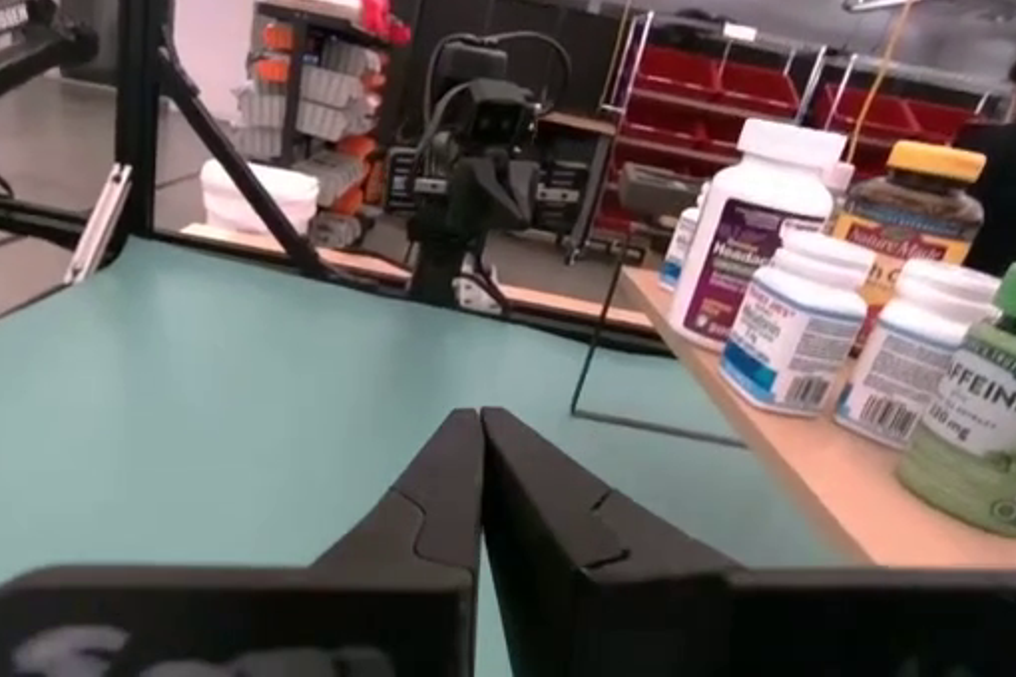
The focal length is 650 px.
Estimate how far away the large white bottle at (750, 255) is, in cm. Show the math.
True span: about 13.2 cm
Edges: (718, 350), (795, 126)
Apparent span = sqrt((795 - 718)^2 + (350 - 126)^2) = 237 px
Distance from the camera = focal length * true span / apparent span = 650 * 13.2 / 237 = 36.2 cm
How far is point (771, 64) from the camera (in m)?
4.174
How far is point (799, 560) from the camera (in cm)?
45.2
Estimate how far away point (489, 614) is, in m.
0.355
